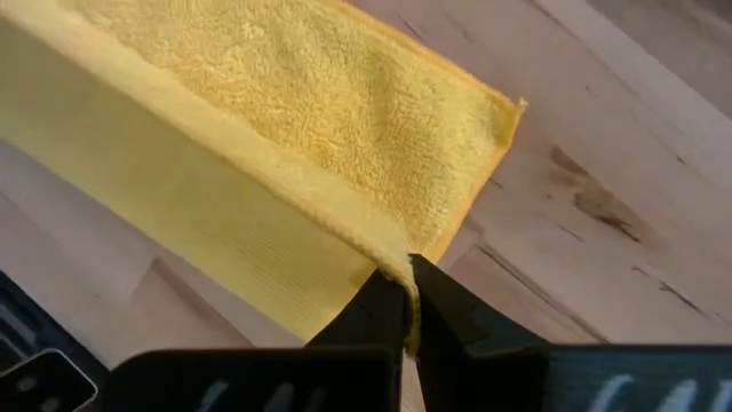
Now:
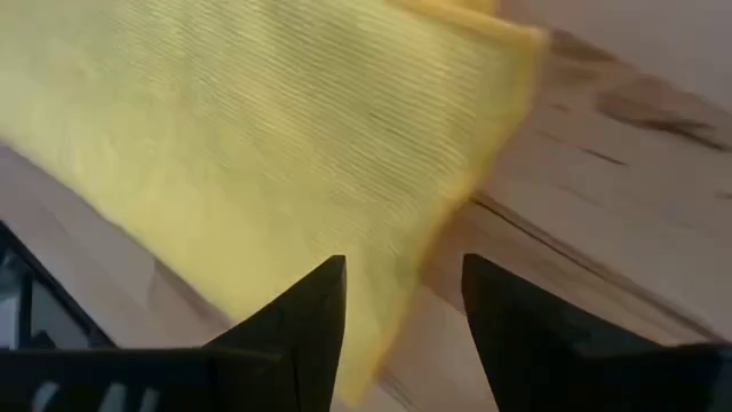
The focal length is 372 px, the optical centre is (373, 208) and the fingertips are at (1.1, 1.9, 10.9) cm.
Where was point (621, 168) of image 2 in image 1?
[580, 243]
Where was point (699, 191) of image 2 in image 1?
[621, 263]
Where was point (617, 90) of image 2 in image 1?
[585, 194]
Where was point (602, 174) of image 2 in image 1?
[568, 244]
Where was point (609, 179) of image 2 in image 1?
[571, 247]
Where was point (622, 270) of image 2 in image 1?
[569, 305]
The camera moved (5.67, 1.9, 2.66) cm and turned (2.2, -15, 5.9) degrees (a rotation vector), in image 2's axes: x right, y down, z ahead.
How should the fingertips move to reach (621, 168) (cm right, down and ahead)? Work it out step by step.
In image 1: (580, 243)
Lens distortion: small
Corrected for the turn = (580, 243) rotated by (-2.2, 15, -5.9) degrees = (739, 235)
Shift in x = 739 - 621 = 118 px
Pixels from centre = 739 - 373 = 366 px
Depth = (focal length * move right - pixels from centre * move ahead) / shift = (372 * 5.67 - 366 * 2.66) / 118 = (2109.24 - 973.56) / 118 = 1135.68 / 118 = 9.6 cm
Right of the camera = (x - centre x) * depth / focal length = (621 - 373) * 9.6 / 372 = 6.4 cm
Down from the camera = (y - centre y) * depth / focal length = (168 - 208) * 9.6 / 372 = -1.0 cm
Offset = (right, down, depth) - fingertips = (6.4, -1.0, 9.6) - (1.1, 1.9, 10.9) = (5.3, -2.9, -1.3) cm
Between the fingers? no
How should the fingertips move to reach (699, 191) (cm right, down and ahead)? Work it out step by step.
In image 1: (621, 263)
Lens distortion: small
Corrected for the turn = (621, 263) rotated by (-2.2, 15, -5.9) degrees = (806, 255)
Shift in x = 806 - 699 = 107 px
Pixels from centre = 806 - 373 = 433 px
Depth = (focal length * move right - pixels from centre * move ahead) / shift = (372 * 5.67 - 433 * 2.66) / 107 = (2109.24 - 1151.78) / 107 = 957.46 / 107 = 8.9 cm
Right of the camera = (x - centre x) * depth / focal length = (699 - 373) * 8.9 / 372 = 7.8 cm
Down from the camera = (y - centre y) * depth / focal length = (191 - 208) * 8.9 / 372 = -0.4 cm
Offset = (right, down, depth) - fingertips = (7.8, -0.4, 8.9) - (1.1, 1.9, 10.9) = (6.7, -2.3, -2.0) cm
Between the fingers? no
